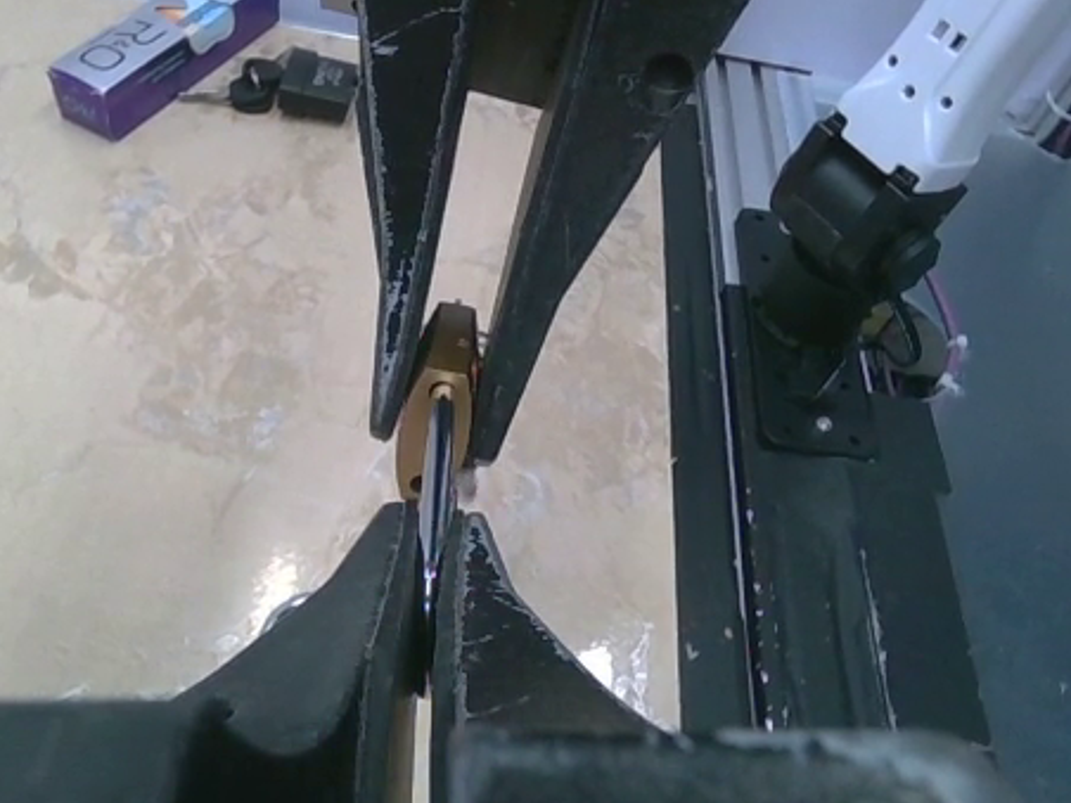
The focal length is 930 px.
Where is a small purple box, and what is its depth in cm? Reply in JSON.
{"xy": [133, 67], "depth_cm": 60.0}
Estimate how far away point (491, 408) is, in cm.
17.0
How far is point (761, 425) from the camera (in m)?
0.536
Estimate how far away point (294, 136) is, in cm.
64.5
